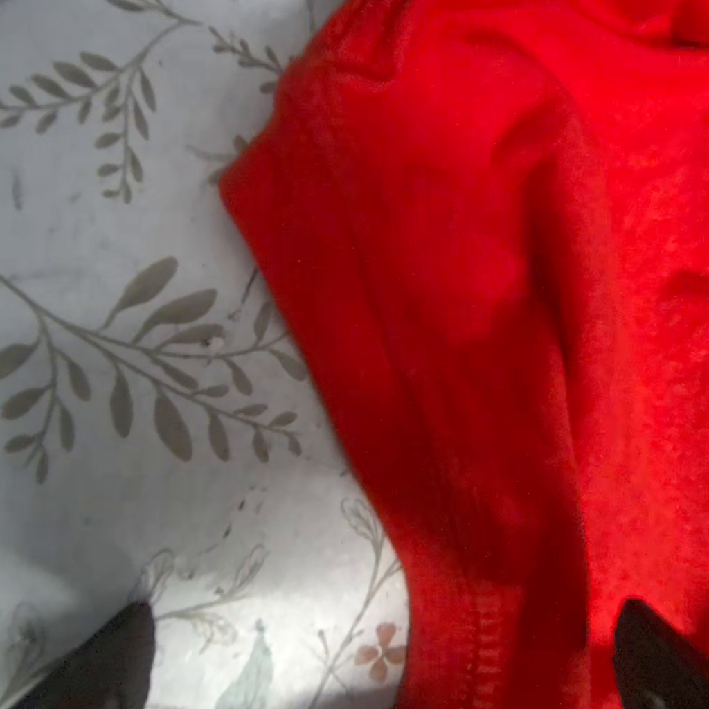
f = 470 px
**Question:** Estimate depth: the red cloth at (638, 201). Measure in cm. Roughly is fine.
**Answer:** 12 centimetres

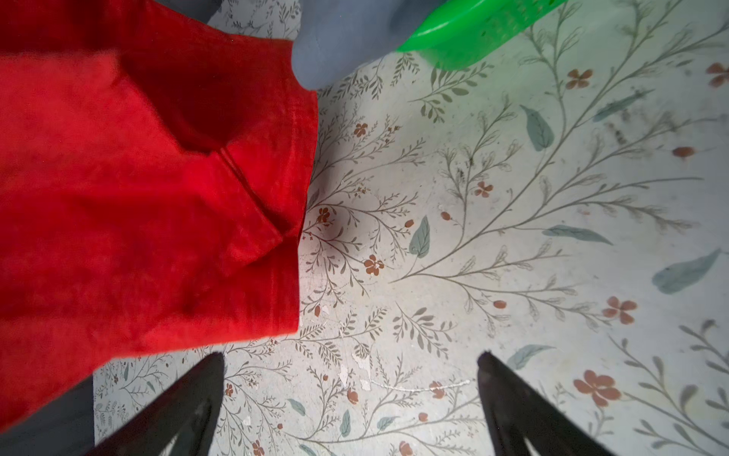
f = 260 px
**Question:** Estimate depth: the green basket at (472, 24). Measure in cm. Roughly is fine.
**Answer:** 13 centimetres

